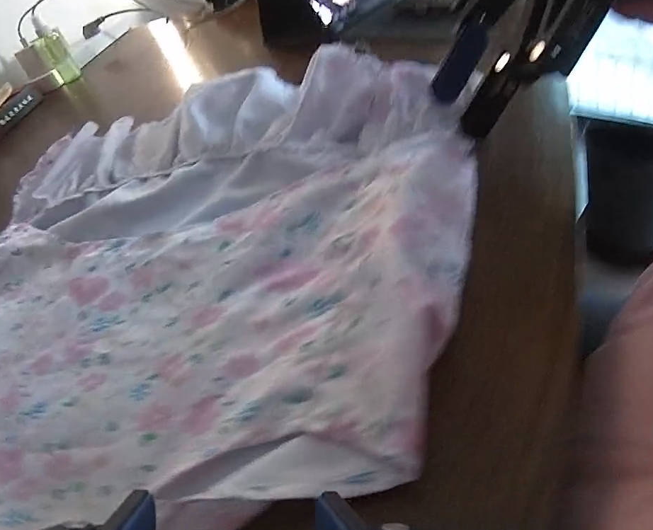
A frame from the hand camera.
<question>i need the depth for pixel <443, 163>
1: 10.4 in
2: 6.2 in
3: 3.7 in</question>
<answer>1</answer>
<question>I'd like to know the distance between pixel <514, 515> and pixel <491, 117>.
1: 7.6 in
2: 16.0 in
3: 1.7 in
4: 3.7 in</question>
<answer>1</answer>
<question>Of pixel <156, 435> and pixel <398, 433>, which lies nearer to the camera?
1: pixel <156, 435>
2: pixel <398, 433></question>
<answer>2</answer>
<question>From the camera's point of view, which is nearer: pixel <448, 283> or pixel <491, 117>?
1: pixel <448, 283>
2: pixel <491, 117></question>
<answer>1</answer>
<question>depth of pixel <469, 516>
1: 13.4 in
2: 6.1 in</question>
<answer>2</answer>
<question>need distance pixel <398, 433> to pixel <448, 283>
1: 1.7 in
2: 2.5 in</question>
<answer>2</answer>
